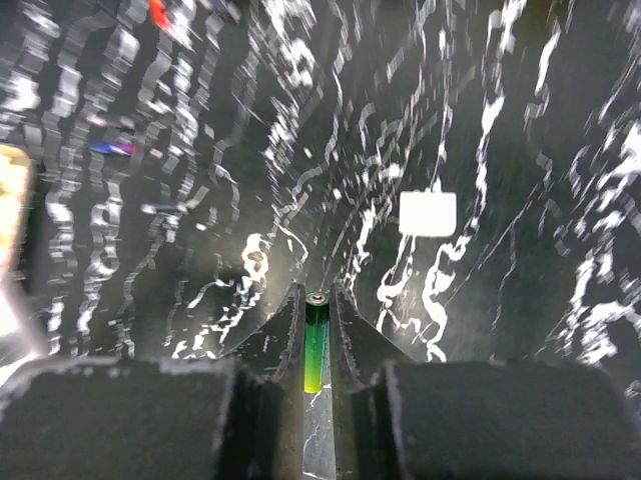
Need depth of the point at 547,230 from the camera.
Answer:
The point at 547,230 sits about 33.9 centimeters away.
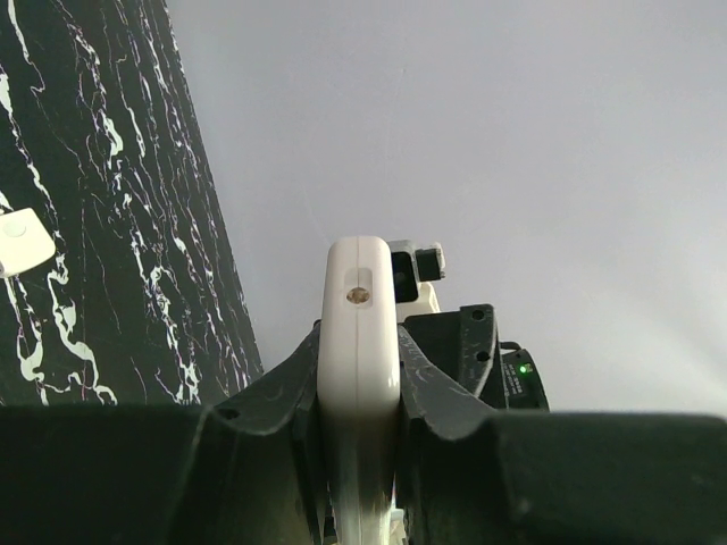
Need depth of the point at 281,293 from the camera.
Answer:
The point at 281,293 sits about 77.9 centimeters away.
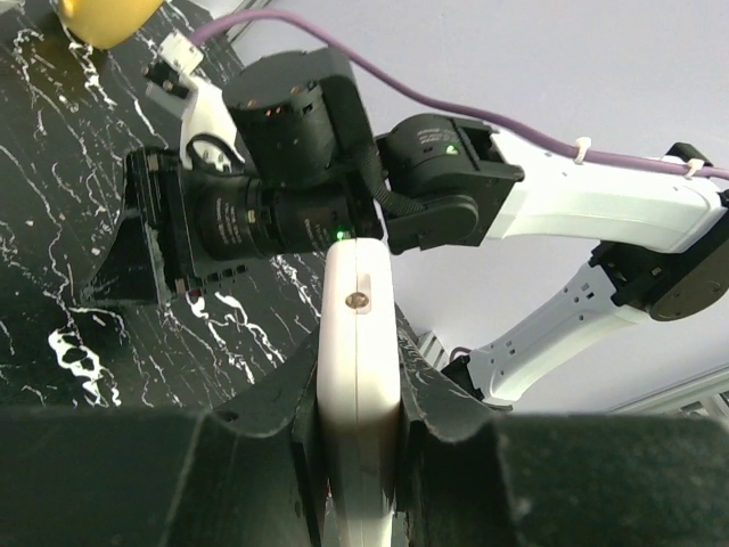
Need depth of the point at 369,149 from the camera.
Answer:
The point at 369,149 sits about 25.1 centimeters away.
